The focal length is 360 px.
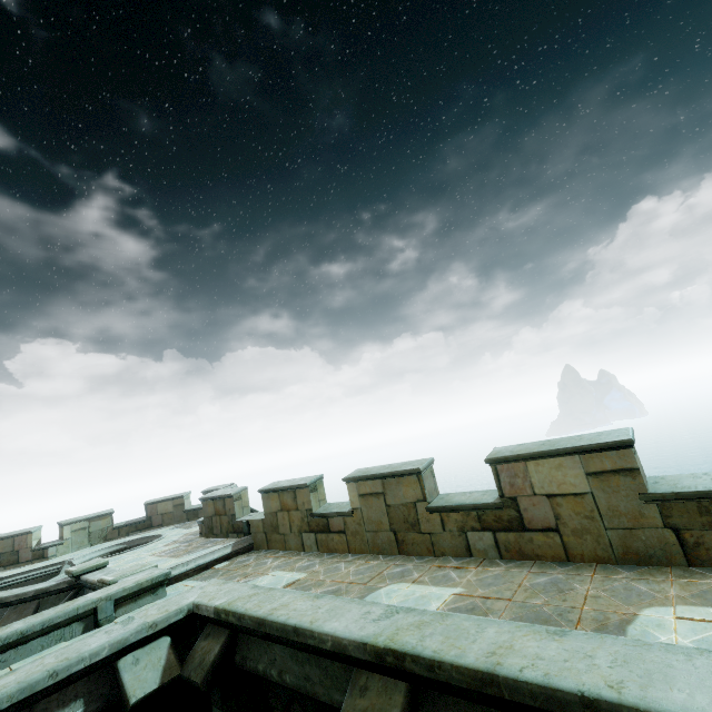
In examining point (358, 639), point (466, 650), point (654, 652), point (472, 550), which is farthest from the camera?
point (472, 550)

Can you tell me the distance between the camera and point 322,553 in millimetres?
9430

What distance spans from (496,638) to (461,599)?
2.38m

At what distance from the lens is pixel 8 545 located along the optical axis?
16.4 meters

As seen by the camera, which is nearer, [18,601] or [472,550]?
[472,550]

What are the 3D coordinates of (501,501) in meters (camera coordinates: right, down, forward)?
(2.70, 2.70, 6.62)

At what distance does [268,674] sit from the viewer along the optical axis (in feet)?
16.0

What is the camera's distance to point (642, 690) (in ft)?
8.02

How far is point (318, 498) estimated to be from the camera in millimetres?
10047

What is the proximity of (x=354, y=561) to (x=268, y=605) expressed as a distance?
3.42 meters

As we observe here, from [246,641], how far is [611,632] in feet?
15.8

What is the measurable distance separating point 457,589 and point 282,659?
2834 mm

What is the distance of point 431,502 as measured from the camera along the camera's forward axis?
7.67m

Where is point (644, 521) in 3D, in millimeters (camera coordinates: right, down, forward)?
(4295, 2458, 5297)

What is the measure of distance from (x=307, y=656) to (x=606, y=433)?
5.61 meters

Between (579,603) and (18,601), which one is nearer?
(579,603)

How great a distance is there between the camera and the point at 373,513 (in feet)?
27.8

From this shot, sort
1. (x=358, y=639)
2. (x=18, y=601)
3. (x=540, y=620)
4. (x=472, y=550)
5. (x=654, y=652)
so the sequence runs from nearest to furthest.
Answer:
(x=654, y=652) → (x=358, y=639) → (x=540, y=620) → (x=472, y=550) → (x=18, y=601)

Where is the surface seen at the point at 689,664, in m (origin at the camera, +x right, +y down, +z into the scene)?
(2.41, 2.23, 2.57)

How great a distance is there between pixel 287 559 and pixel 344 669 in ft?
19.8

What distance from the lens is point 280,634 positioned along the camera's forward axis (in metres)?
4.57

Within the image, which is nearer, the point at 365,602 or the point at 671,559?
the point at 365,602

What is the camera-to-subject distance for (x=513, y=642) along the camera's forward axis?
10.6 feet
